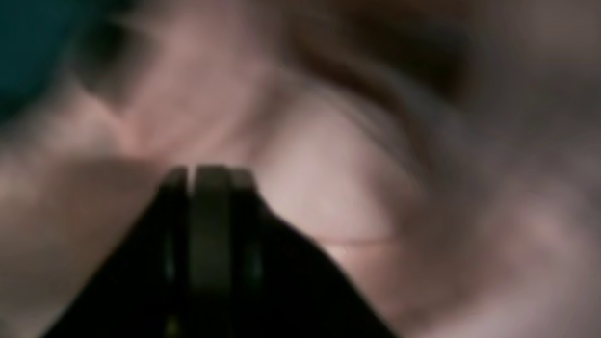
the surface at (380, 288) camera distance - 15 centimetres.
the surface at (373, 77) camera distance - 15 centimetres.
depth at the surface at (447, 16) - 15 centimetres.
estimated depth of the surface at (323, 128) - 16 centimetres.
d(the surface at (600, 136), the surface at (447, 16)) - 5 centimetres.
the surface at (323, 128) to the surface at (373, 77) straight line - 2 centimetres.
